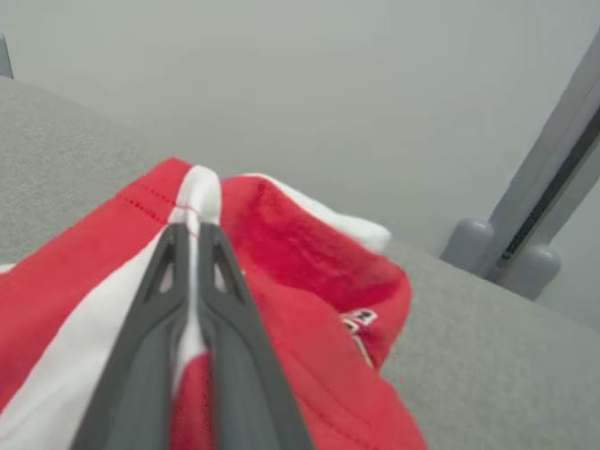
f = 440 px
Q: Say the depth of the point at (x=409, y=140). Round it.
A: ~21 inches
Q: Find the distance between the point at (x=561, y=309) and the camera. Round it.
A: ~22 inches
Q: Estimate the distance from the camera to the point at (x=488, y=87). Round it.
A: ~19 inches
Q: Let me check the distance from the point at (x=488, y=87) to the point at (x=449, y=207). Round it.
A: ~6 inches
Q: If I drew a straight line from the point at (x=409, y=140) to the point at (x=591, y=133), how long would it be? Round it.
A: ~7 inches
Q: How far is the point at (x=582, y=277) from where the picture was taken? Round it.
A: ~21 inches
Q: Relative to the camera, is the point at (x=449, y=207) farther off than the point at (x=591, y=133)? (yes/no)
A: yes
